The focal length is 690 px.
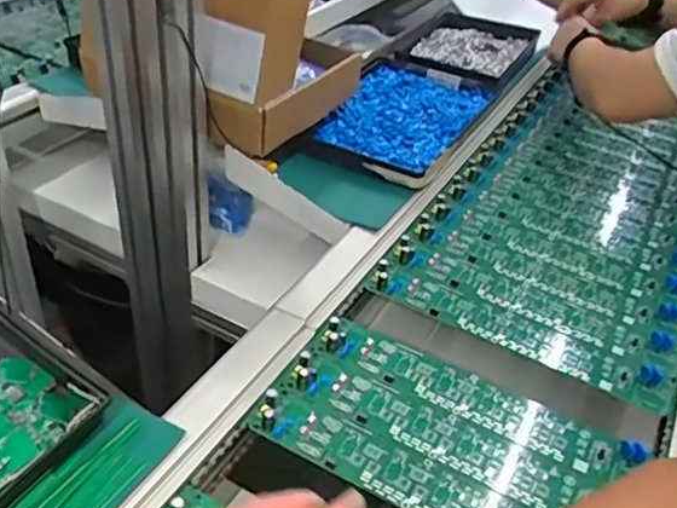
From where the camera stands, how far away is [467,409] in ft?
1.783

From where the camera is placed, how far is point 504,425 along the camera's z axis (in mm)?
538

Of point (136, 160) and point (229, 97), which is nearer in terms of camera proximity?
point (229, 97)

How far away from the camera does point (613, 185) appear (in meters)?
0.837

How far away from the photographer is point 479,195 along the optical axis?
0.800m

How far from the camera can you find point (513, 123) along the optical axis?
95.4 centimetres

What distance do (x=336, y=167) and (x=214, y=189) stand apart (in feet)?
0.649

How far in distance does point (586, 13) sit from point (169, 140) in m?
0.735

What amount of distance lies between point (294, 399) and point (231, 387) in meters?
0.050

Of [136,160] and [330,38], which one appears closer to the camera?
[136,160]

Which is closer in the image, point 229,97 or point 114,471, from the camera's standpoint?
point 114,471

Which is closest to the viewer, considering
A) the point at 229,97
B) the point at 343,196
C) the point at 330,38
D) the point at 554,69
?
the point at 229,97

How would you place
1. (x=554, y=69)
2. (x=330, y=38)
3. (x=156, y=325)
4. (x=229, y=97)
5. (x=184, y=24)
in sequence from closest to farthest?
1. (x=184, y=24)
2. (x=229, y=97)
3. (x=156, y=325)
4. (x=554, y=69)
5. (x=330, y=38)

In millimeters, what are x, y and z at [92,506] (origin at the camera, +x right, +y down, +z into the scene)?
(-158, 162, 443)

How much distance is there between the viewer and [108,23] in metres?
0.696

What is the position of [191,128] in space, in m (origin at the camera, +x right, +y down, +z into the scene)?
(-0.154, -0.132, 0.720)

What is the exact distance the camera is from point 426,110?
0.923m

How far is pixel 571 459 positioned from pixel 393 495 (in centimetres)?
13.9

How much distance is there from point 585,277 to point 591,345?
0.328ft

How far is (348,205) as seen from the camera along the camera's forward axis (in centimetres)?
78.3

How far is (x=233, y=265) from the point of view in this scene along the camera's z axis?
2.741ft

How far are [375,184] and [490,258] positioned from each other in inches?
6.28

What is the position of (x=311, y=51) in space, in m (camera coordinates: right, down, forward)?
(-0.035, -0.262, 0.885)
